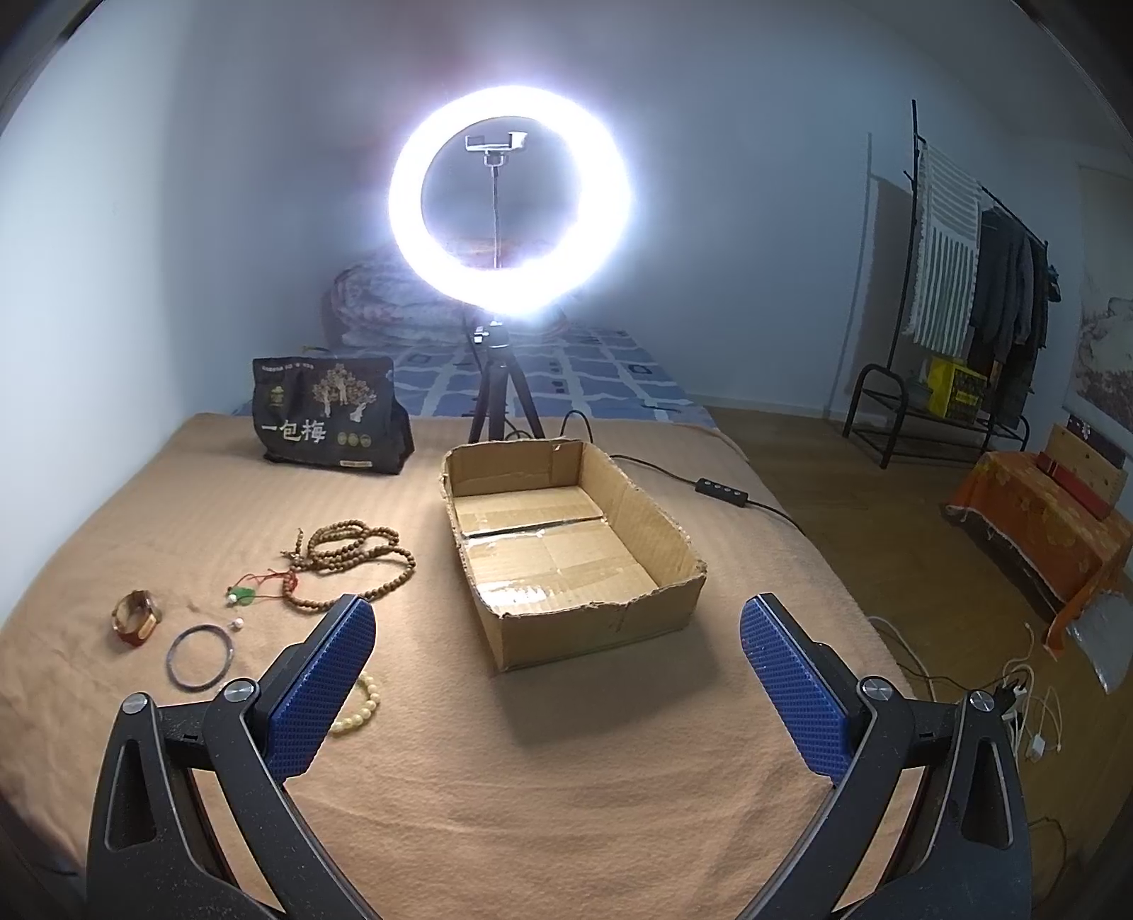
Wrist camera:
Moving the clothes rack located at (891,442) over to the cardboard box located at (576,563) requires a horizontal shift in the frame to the left.
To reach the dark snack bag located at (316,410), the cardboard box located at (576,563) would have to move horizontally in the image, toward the left.
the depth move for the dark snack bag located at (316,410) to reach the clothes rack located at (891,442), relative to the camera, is farther
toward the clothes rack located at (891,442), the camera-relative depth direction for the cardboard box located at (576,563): farther
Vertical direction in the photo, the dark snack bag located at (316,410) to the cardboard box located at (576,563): down.
